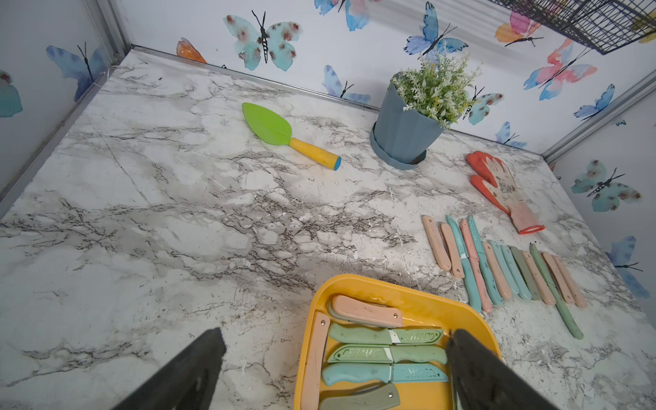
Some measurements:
Estimate how far from the lens the yellow box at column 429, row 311 is. In cm, please. Format: JSON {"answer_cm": 30.7}
Is the yellow box positioned to the left or right of the gripper in this frame? Format: JSON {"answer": "right"}
Does the mint-green fruit knife at column 360, row 335 appear on the left or right relative to the tool tip? Format: JSON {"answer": "right"}
Distance of the mint-green fruit knife at column 360, row 335 from the lens in cm? Format: JSON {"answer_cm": 28.8}
